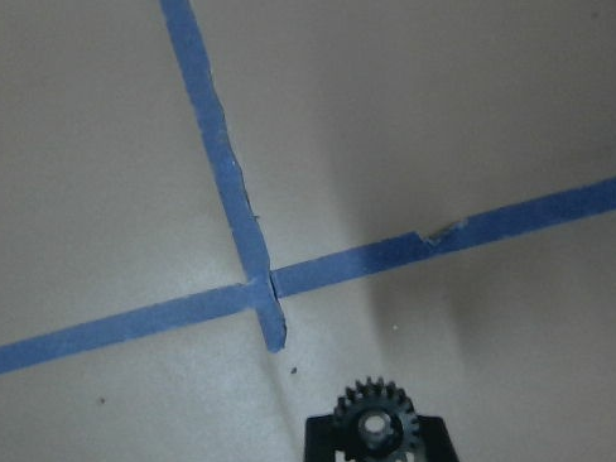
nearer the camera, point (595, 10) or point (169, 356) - Point (595, 10)
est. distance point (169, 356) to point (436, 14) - 15 cm
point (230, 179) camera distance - 20 cm
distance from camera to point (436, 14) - 18 cm
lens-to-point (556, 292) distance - 19 cm
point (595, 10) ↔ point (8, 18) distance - 19 cm
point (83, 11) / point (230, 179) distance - 7 cm
